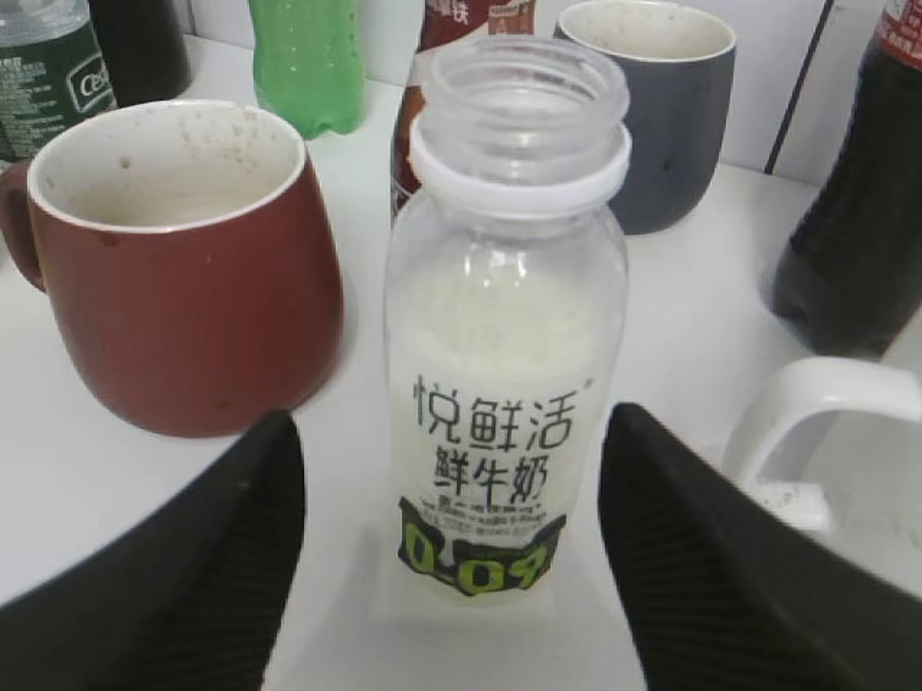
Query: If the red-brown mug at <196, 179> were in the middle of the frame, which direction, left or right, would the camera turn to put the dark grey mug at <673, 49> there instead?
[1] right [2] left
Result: 1
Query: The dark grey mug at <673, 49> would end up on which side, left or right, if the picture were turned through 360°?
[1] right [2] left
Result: 1
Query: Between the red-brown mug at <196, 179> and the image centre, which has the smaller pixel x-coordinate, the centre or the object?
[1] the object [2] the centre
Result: 1
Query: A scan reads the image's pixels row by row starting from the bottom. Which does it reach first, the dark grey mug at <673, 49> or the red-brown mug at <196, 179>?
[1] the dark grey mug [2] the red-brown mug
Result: 2
